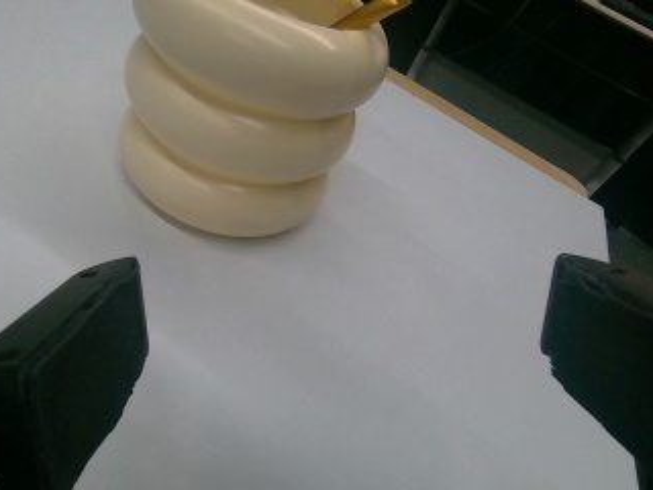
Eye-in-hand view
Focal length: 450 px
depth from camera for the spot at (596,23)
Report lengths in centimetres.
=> Approximately 105.3 centimetres.
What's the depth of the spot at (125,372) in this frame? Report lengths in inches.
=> Approximately 3.2 inches.
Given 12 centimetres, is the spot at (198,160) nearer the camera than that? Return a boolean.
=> False
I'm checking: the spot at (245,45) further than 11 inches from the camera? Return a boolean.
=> False
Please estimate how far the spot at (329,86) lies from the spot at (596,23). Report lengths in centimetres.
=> Approximately 118.8 centimetres.
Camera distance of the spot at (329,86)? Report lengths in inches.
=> Approximately 6.1 inches.
